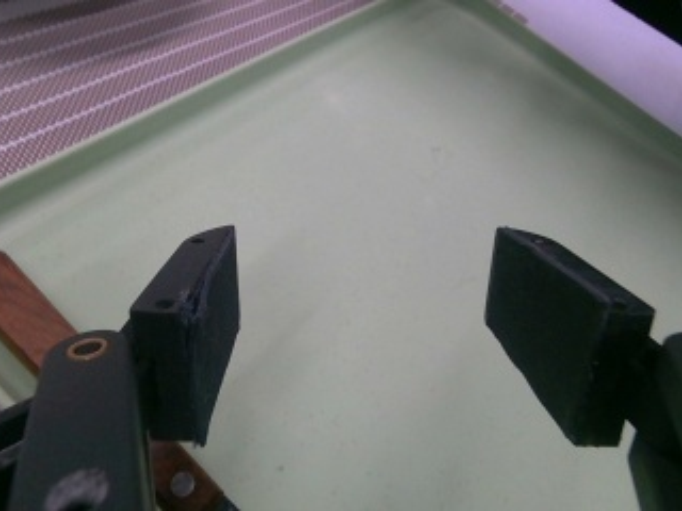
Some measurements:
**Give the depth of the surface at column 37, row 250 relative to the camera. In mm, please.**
Somewhere near 147 mm.

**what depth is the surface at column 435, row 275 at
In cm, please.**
Roughly 20.2 cm from the viewpoint.

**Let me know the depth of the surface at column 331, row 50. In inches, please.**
Looks like 10.3 in.

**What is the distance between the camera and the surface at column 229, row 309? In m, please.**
It's roughly 0.095 m from the lens.

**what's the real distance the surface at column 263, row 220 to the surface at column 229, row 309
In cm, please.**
~9.4 cm

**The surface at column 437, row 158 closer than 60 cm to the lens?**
yes

